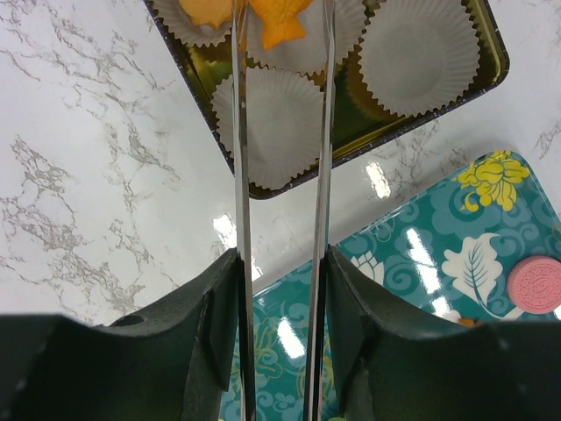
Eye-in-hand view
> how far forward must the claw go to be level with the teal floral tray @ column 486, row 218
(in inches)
3.0 inches
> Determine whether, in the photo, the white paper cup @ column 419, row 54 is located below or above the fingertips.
above
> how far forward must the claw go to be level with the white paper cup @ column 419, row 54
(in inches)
5.8 inches
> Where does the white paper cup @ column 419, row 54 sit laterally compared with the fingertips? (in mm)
right 92 millimeters
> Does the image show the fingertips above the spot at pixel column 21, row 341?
yes
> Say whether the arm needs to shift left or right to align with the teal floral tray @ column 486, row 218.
right
